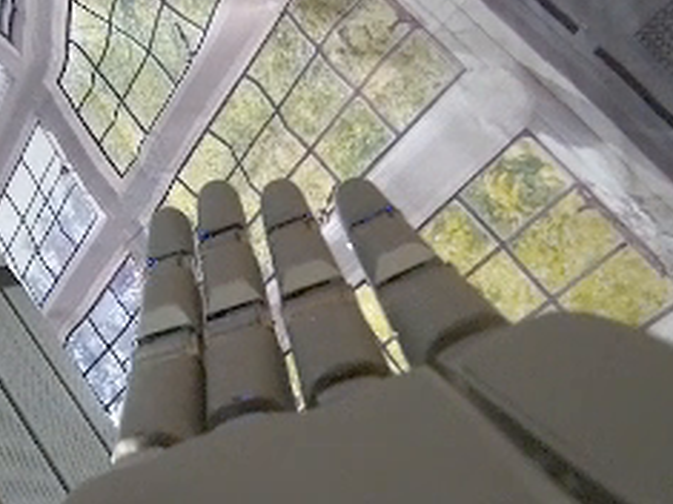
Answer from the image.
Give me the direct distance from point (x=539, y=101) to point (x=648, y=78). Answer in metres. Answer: 0.069 m
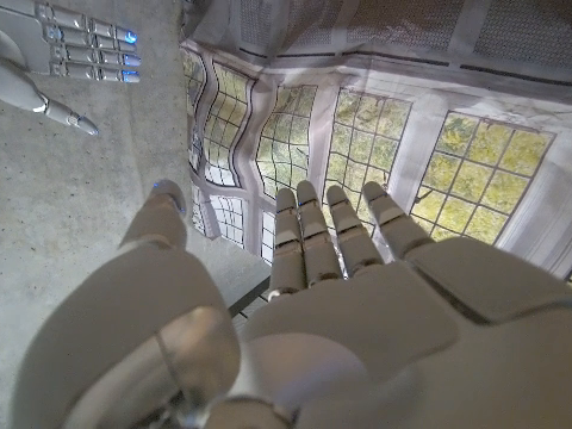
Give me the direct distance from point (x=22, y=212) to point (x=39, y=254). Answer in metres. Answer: 0.137 m
